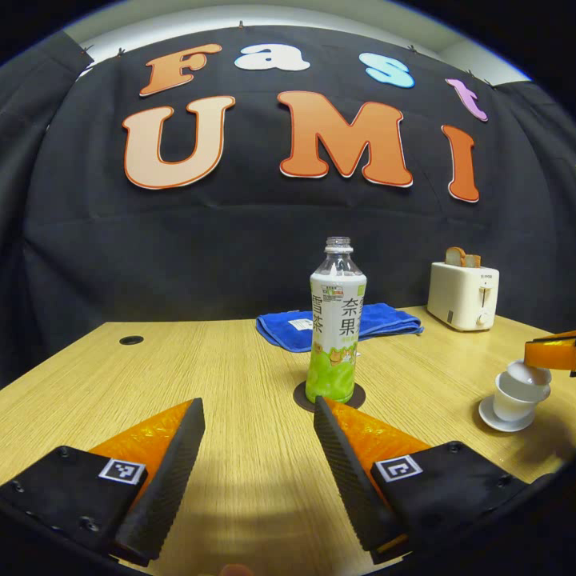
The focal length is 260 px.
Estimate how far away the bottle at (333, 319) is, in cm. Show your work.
Physical size ≈ 5.1 cm
Endpoints: (312, 319), (360, 321)
Size in pixels = sqrt((360 - 312)^2 + (321 - 319)^2) = 48 px
Depth = focal length * physical size / size in pixels = 260 * 5.1 / 48 = 27.6 cm
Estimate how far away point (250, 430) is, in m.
0.244
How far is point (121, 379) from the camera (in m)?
0.338
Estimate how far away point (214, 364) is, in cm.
40.7
